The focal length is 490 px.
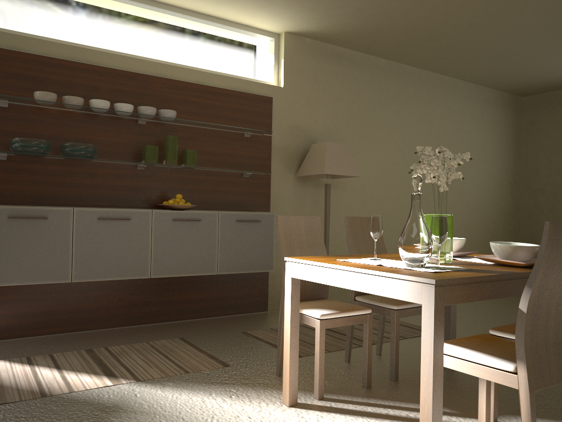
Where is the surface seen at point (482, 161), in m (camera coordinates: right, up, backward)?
(3.00, 0.74, -7.23)

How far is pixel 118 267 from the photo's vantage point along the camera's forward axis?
3.91 m

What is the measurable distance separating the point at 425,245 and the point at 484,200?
5658 mm

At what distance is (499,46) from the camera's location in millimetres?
5575

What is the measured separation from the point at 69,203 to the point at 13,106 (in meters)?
0.85

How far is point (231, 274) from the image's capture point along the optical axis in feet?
16.0

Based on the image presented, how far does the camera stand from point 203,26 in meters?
4.86

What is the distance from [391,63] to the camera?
20.2ft

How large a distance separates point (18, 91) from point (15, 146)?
0.53m

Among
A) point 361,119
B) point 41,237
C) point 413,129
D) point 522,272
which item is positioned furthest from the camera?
point 413,129

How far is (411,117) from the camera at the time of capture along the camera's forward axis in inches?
251

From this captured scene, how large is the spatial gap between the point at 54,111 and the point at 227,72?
1777 mm

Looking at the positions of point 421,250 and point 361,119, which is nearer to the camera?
point 421,250

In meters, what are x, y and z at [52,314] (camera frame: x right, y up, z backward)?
(-1.86, -0.84, -3.96)

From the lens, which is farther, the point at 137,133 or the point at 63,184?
the point at 137,133

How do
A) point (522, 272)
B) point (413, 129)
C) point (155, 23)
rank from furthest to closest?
point (413, 129) → point (155, 23) → point (522, 272)

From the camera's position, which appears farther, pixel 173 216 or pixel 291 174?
pixel 291 174

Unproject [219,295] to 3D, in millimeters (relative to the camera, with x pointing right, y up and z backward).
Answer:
(-608, -830, -4793)

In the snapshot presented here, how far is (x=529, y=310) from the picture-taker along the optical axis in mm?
1799

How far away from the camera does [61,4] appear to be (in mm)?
4130

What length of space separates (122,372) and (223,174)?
7.43 feet

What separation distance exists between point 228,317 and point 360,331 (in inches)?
51.4

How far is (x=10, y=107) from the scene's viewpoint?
378 cm
